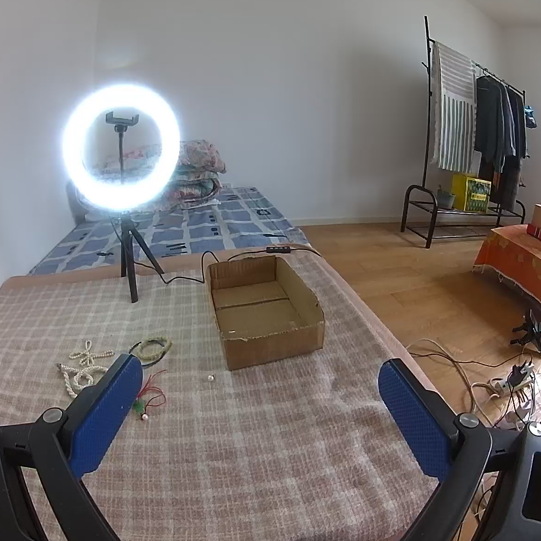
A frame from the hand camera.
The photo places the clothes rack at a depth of 57.9 in.
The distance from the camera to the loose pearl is 16.1 in.
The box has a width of 7.6 in.
